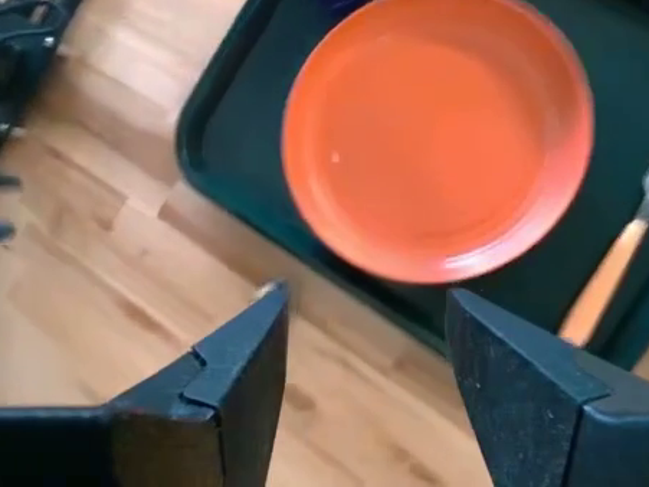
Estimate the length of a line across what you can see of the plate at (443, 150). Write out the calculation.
Actual size ≈ 25.2 cm
Edges: (282, 133), (593, 133)
Apparent size = 593 − 282 = 311 px
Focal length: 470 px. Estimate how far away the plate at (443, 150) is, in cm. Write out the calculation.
Distance from the camera = focal length × actual size / apparent size = 470 × 25.2 / 311 = 38.1 cm
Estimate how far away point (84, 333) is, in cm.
49.5
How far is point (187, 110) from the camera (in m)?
0.460
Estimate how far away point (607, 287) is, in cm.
36.8
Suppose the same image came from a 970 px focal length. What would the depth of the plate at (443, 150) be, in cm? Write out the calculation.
Distance from the camera = focal length × actual size / apparent size = 970 × 25.2 / 311 = 78.6 cm
